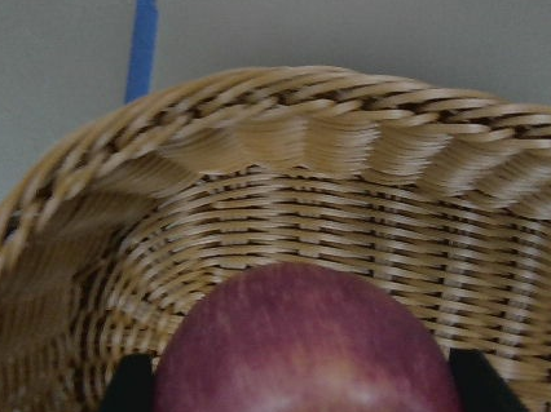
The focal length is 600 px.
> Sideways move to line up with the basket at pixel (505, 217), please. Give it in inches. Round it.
right by 4 inches
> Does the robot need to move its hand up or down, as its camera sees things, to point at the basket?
up
